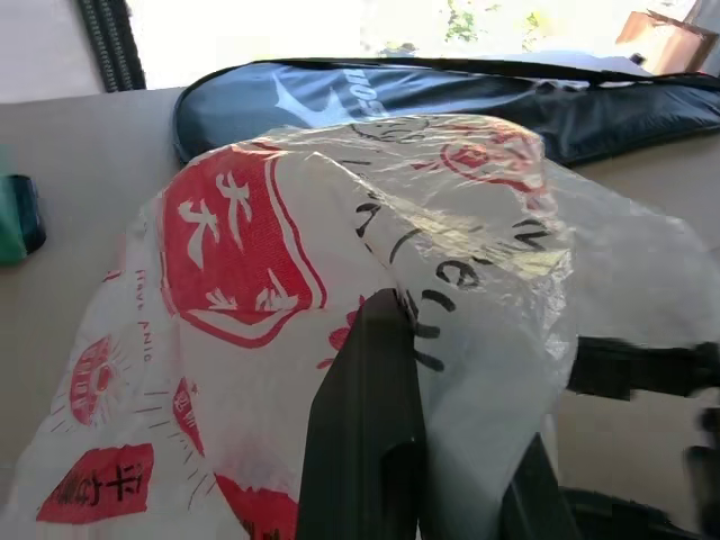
In this image, is the surface at 464,163 over 5 cm away from the camera? yes
What's the distance to the surface at 323,287 from the camera position? 12.0 cm
What's the additional depth of the surface at 180,213 compared with the surface at 244,338? 2.8 cm
Of the two, the surface at 282,205 and the surface at 556,111, which one is farther back? the surface at 556,111
quick q: the surface at 307,196 under 30 cm from the cam? yes
From the surface at 323,287, how far is the surface at 244,338? 3.5 cm
